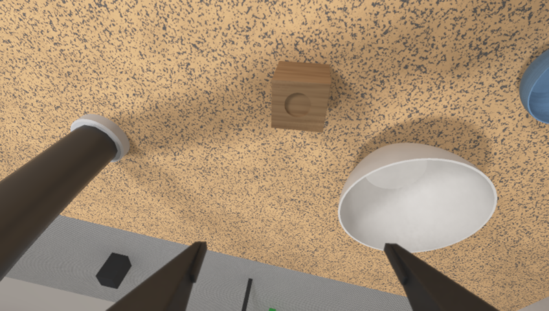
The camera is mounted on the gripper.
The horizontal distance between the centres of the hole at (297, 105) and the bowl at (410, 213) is 20 cm.
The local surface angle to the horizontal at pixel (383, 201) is 55°.
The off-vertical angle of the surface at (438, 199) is 31°.
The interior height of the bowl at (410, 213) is 9 cm.
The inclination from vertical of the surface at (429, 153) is 11°.
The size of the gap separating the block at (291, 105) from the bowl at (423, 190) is 7 cm.
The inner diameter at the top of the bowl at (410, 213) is 17 cm.
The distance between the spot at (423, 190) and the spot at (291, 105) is 26 cm.
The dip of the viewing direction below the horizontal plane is 51°.
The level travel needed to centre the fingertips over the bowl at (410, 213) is 20 cm.
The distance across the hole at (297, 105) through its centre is 3 cm.
